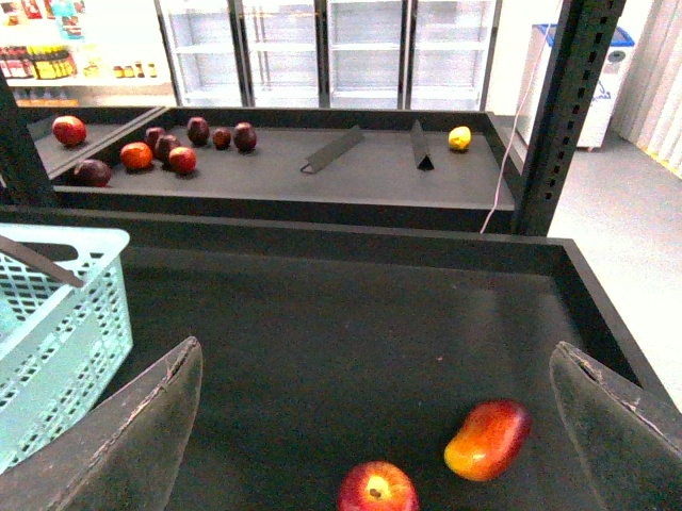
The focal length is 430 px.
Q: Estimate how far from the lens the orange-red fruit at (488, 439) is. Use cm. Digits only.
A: 45.4
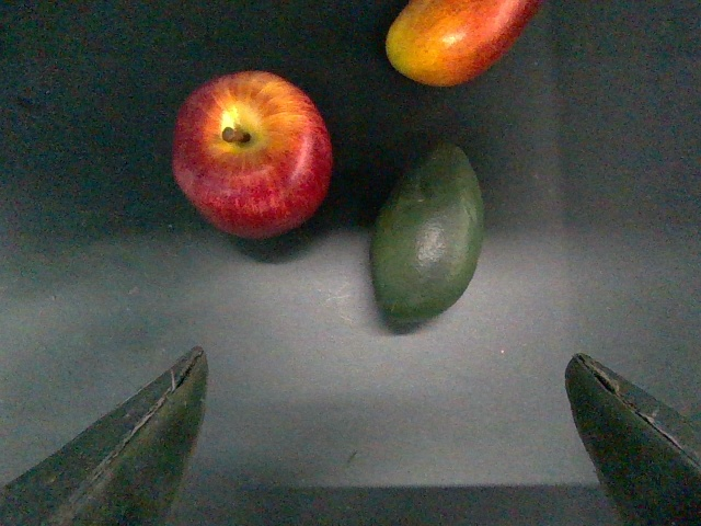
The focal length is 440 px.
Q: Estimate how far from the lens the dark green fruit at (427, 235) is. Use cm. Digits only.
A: 20.2
